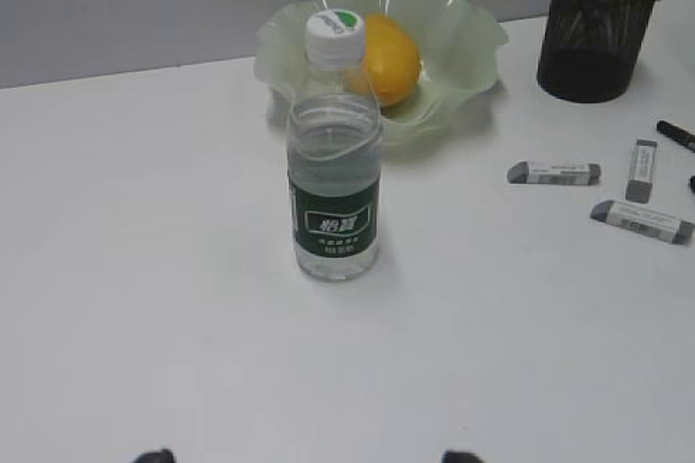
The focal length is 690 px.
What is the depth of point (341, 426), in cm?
40.4
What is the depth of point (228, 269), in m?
0.498
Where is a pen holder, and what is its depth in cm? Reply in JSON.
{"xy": [592, 38], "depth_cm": 56.7}
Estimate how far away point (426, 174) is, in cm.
55.3
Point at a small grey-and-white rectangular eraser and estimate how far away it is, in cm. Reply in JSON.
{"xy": [639, 187], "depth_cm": 51.3}
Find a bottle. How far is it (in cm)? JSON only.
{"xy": [334, 116], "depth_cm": 40.0}
